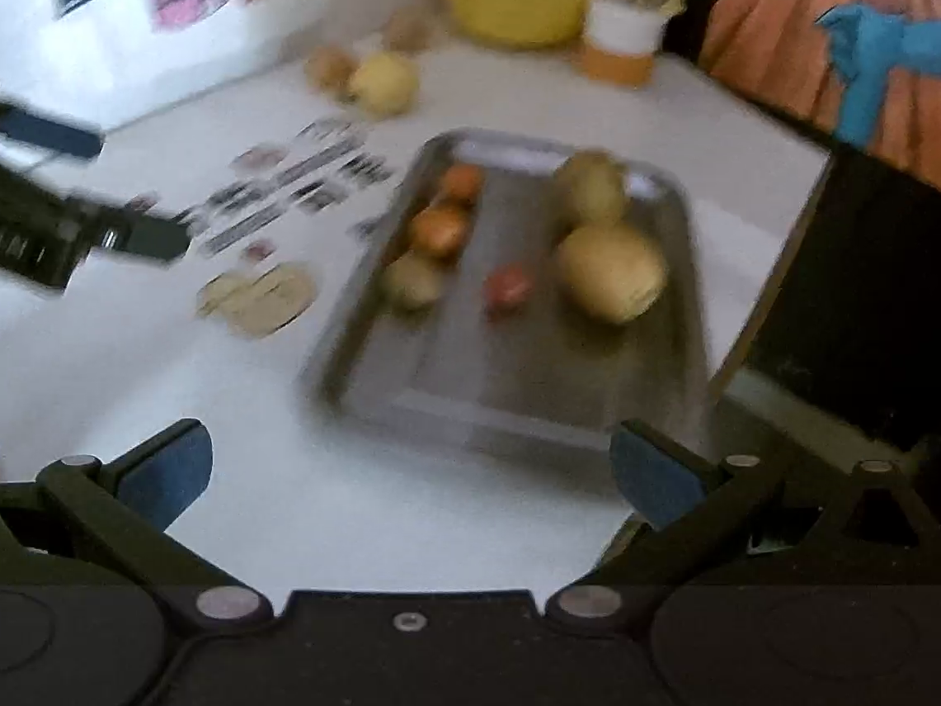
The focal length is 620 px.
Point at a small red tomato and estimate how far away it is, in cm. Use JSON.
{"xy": [510, 282], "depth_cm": 34.7}
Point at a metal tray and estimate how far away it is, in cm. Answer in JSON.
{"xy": [548, 371], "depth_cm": 32.0}
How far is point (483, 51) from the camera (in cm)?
63.3
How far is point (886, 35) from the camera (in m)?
0.632
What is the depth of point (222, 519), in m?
0.256
